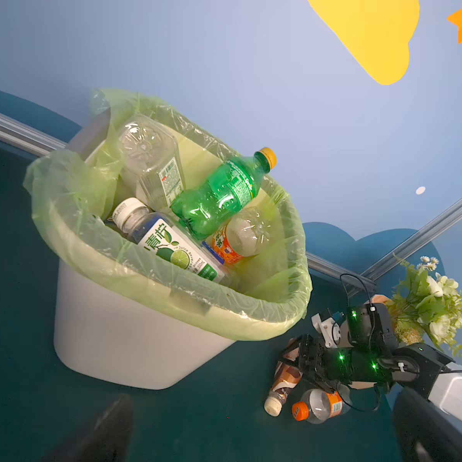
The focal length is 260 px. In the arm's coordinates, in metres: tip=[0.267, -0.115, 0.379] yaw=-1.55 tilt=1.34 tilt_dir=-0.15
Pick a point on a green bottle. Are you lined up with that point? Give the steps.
Green bottle: pixel (203, 207)
Going straight down, the gripper lands: below the picture
Error right in the picture ≈ -0.008 m
Error up in the picture ≈ 0.232 m
Picture right, in the arm's axes = (cos(yaw), sin(yaw)) = (cos(-1.55), sin(-1.55)) = (0.021, -1.000)
Picture up, in the arm's axes = (-sin(yaw), cos(yaw)) = (1.000, 0.021)
Move = error right × picture right + error up × picture up = -0.008 × (0.021, -1.000) + 0.232 × (1.000, 0.021) = (0.232, 0.013) m
Target = tip + move = (0.267, -0.115) + (0.232, 0.013) = (0.499, -0.102) m
Distance to move = √(0.232² + 0.013²) = 0.232 m
Lined up (within 0.02 m)? 0.232 ≥ 0.02, so no
